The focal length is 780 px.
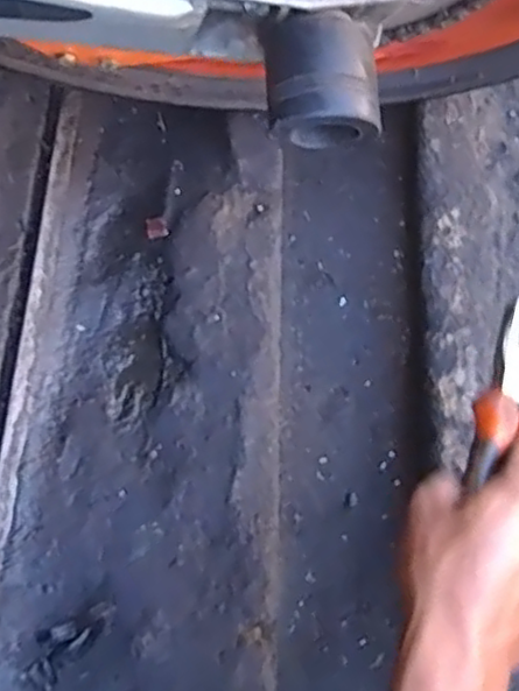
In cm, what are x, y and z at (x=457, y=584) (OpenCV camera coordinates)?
(9.0, 10.6, 35.4)

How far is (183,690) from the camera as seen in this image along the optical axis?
52.3 cm

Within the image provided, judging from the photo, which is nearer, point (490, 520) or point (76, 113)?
point (490, 520)

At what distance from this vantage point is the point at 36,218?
613mm

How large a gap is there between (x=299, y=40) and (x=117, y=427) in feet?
1.13

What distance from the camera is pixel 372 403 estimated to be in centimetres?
58.7

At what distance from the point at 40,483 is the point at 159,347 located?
0.12m

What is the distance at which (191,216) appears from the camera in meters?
0.61

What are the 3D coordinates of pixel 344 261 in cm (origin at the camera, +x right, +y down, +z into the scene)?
(6.9, -6.9, 61.8)

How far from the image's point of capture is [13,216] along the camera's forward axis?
60.8 centimetres

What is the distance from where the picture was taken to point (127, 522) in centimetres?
55.8

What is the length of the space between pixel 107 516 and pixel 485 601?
0.29m

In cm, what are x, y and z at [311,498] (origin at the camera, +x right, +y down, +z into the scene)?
(4.0, 10.7, 57.6)

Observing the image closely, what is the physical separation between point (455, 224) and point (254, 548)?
27.4 cm

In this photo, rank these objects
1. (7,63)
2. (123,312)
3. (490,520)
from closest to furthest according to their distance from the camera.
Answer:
(490,520) → (7,63) → (123,312)

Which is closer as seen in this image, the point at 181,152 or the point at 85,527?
the point at 85,527

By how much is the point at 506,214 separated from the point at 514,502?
0.28 meters

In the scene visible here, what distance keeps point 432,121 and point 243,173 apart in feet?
0.52

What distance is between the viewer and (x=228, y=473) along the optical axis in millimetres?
558

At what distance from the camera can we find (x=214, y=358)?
0.58m

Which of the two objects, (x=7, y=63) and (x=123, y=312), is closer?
(x=7, y=63)

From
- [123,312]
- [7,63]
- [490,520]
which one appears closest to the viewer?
[490,520]

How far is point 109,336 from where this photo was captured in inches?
23.79
